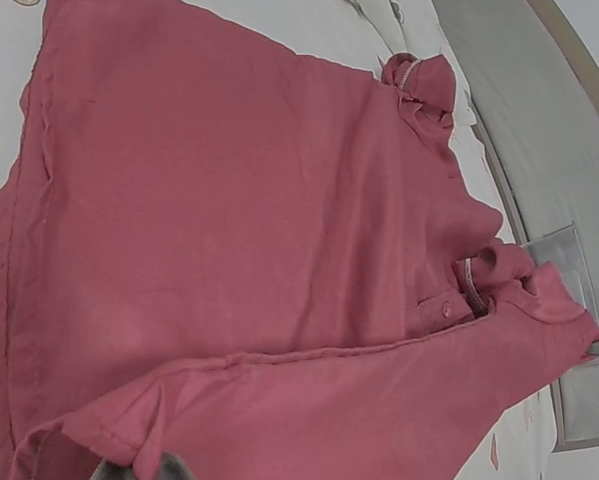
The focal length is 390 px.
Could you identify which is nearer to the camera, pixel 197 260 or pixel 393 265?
pixel 197 260

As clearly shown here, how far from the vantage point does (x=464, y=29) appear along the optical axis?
1.24m

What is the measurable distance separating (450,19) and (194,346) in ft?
4.87

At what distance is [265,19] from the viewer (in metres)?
0.32

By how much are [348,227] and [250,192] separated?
8.2 centimetres

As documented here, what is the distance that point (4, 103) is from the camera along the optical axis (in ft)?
0.35

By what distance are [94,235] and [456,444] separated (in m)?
0.26

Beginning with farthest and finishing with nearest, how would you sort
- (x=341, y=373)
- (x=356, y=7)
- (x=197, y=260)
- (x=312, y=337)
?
1. (x=356, y=7)
2. (x=312, y=337)
3. (x=341, y=373)
4. (x=197, y=260)

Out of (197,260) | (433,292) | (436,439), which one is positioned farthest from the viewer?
(433,292)

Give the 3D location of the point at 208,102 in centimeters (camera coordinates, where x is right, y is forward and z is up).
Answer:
(-4.4, 19.4, 7.2)

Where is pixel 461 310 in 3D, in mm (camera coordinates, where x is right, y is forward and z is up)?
(149, 361, -61)

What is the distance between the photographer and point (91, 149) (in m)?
0.13

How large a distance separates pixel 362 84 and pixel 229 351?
26.6 cm

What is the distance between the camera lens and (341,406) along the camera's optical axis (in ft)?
0.59

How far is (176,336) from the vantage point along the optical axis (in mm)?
135

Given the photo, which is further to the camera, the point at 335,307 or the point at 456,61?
the point at 456,61

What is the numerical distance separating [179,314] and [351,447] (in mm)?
110

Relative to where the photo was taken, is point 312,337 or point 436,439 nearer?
point 312,337

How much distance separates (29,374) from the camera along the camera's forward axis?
88mm

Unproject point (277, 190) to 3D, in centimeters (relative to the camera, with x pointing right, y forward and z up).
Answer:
(-1.1, 21.5, 2.6)

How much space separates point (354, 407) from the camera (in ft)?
0.61

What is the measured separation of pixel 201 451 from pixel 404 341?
13.5cm

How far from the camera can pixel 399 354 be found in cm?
21.4
